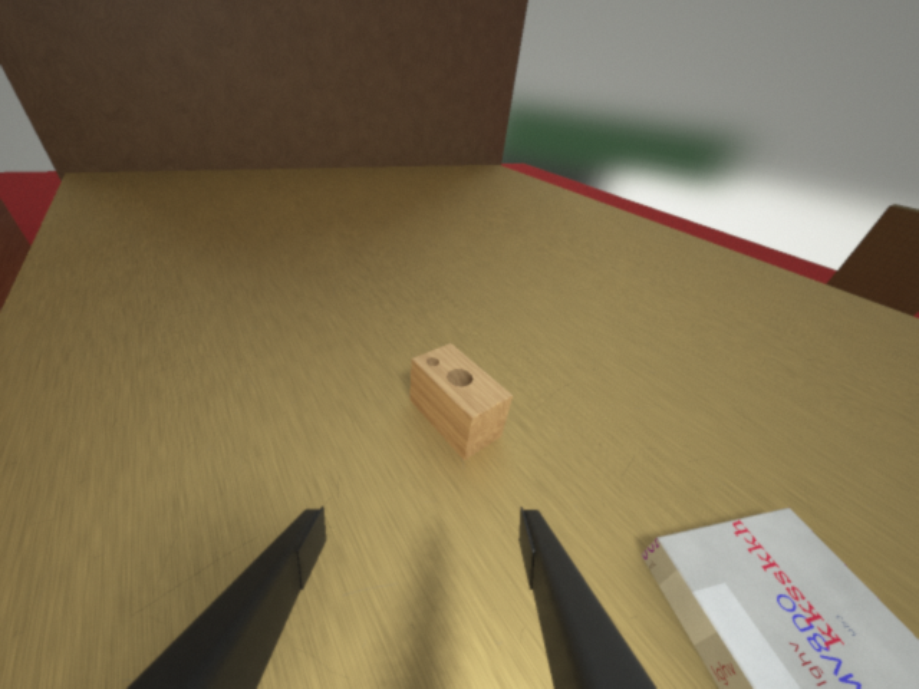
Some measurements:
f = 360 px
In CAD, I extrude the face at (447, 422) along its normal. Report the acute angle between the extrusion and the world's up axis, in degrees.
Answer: 90°
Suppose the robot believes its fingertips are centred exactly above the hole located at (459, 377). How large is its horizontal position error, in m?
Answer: 0.14 m
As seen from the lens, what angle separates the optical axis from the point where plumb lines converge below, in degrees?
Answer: 53°
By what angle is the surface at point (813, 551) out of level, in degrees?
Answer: 0°
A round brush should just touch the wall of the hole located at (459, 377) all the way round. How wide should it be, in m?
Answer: 0.02 m
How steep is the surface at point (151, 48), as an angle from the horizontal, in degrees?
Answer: 90°
